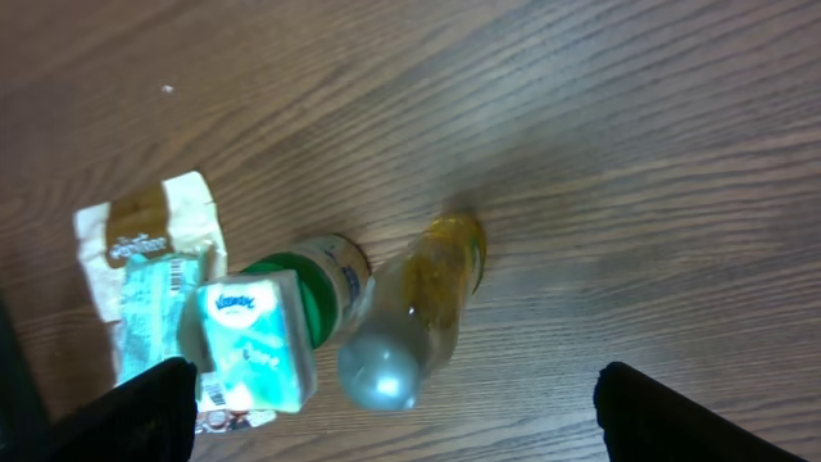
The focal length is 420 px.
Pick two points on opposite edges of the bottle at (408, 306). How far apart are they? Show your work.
Actual size: about 4.4 cm
Opposite edges: (366, 289), (457, 327)
Size in pixels = sqrt((457 - 366)^2 + (327 - 289)^2) = 99 px
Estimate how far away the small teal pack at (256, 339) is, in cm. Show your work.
Actual size: about 7.5 cm
Opposite edges: (243, 276), (271, 408)
Size in pixels = sqrt((271 - 243)^2 + (408 - 276)^2) = 135 px
Distance = focal length * actual size / size in pixels = 420 * 7.5 / 135 = 23.3 cm
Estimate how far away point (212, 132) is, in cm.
33.4
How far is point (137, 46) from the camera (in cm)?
33.8
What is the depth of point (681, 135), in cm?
24.4
